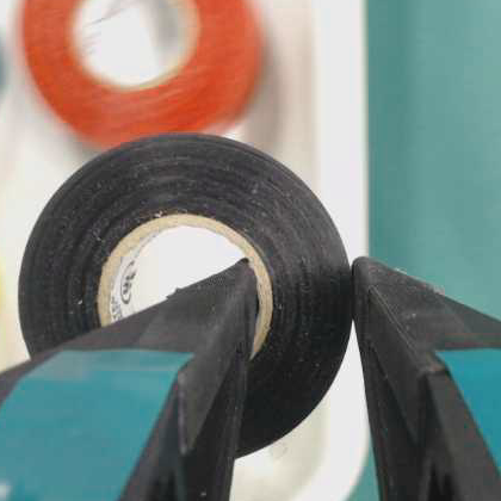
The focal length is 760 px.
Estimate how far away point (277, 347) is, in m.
0.150
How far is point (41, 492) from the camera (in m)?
0.069
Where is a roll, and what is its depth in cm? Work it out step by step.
Location: (137, 54)
Opposite edges: (26, 59), (260, 59)
Span in the image = 260 − 26 = 234 px
True span ≈ 7.1 cm
Depth = focal length × true span / span in the image = 760 × 7.1 / 234 = 23.1 cm
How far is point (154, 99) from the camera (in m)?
0.225
